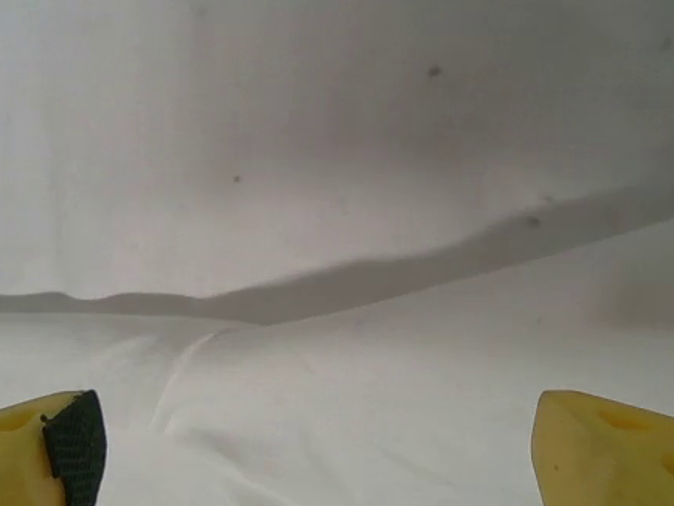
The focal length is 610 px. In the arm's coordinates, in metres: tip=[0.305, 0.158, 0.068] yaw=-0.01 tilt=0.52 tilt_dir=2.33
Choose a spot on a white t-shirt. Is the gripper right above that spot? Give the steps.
White t-shirt: pixel (314, 45)
Spot straight below the gripper: (403, 319)
Error right in the image ≈ -0.023 m
Error up in the image ≈ 0.066 m
Image right, in the arm's axes = (cos(yaw), sin(yaw)) = (cos(-0.01), sin(-0.01)) = (1.000, -0.010)
Image up, in the arm's axes = (-sin(yaw), cos(yaw)) = (0.010, 1.000)
Move = error right × image right + error up × image up = -0.023 × (1.000, -0.010) + 0.066 × (0.010, 1.000) = (-0.022, 0.066) m
Target = tip + move = (0.305, 0.158) + (-0.022, 0.066) = (0.283, 0.224) m
Distance to move = √((-0.022)² + 0.066²) = 0.070 m
Lined up (within 0.02 m)? 0.070 ≥ 0.02, so no
